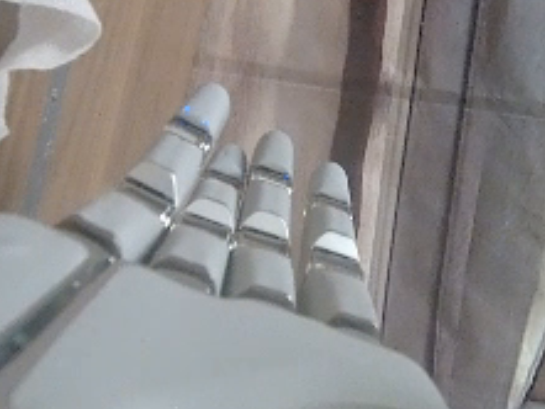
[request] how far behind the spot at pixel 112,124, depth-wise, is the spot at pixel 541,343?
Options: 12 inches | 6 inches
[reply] 6 inches
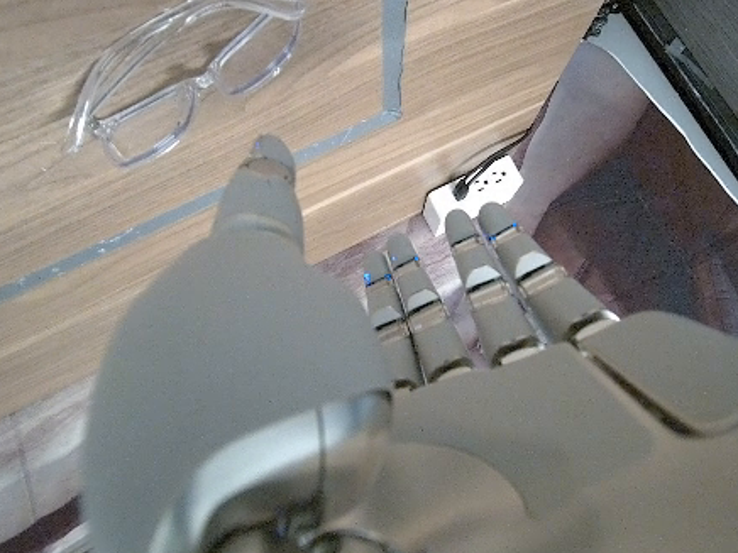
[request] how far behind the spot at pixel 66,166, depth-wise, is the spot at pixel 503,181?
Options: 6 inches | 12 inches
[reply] 12 inches
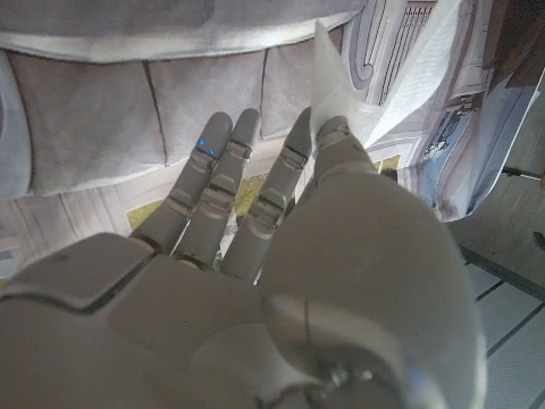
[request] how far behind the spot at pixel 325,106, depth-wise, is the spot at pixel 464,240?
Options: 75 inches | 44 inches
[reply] 75 inches
